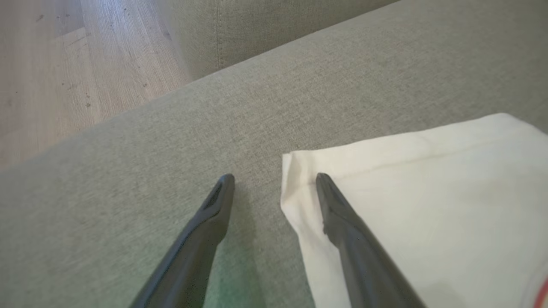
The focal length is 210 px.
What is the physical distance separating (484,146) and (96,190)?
0.225m

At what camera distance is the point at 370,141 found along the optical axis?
0.120 m

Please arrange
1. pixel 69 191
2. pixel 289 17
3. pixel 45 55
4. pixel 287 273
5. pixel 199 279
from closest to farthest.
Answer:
1. pixel 199 279
2. pixel 287 273
3. pixel 69 191
4. pixel 289 17
5. pixel 45 55

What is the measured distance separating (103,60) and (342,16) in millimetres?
706

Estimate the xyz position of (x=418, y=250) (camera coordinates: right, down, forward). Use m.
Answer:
(0.068, 0.041, 0.096)

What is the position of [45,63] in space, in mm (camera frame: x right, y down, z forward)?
(-718, -315, 611)

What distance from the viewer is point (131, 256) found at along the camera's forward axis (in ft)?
0.336

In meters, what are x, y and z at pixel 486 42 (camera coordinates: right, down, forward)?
(0.168, -0.096, 0.154)

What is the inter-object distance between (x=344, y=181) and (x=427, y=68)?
10.9 centimetres

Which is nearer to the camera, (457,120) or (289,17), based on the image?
(457,120)

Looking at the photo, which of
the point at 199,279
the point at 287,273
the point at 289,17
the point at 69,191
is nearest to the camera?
the point at 199,279

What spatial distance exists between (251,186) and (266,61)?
0.099 metres

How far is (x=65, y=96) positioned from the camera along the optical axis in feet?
1.874

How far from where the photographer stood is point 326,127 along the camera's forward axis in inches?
4.94

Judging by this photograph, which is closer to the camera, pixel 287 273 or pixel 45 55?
pixel 287 273

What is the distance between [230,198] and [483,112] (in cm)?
16.4

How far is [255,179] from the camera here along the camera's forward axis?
114mm

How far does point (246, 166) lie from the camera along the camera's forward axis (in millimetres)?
118

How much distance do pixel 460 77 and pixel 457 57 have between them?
0.85 inches

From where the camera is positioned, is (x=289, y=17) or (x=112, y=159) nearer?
(x=112, y=159)

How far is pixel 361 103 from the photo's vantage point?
0.434 ft

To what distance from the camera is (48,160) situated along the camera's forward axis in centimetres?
13.3

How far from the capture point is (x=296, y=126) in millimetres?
127
